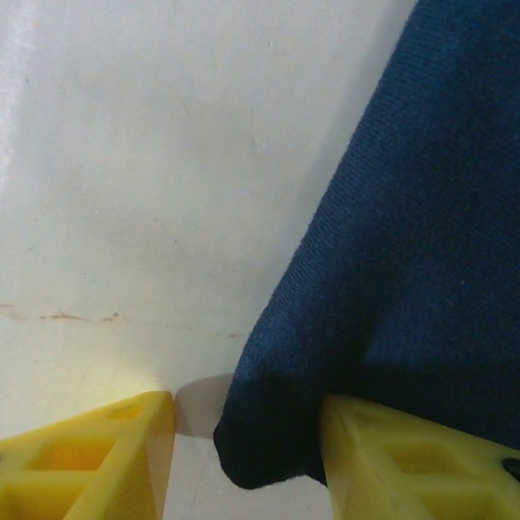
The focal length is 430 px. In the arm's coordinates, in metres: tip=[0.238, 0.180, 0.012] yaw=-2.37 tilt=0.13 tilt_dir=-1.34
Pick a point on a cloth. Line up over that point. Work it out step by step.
Cloth: at (433, 297)
Where the gripper would land: (251, 412)
Error right in the picture: about 0.033 m
Error up in the picture: about 0.031 m
Picture right, in the arm's axes = (cos(yaw), sin(yaw)) = (cos(-2.37), sin(-2.37)) = (-0.717, -0.697)
Picture up, in the arm's axes = (-sin(yaw), cos(yaw)) = (0.697, -0.717)
Move = error right * picture right + error up * picture up = 0.033 * (-0.717, -0.697) + 0.031 * (0.697, -0.717) = (-0.002, -0.045) m
Goal = tip + move = (0.238, 0.180) + (-0.002, -0.045) = (0.236, 0.135) m
Length of the move = sqrt((-0.002)^2 + (-0.045)^2) = 0.045 m
Lined up already (within 0.02 m)? 0.045 >= 0.02, so no
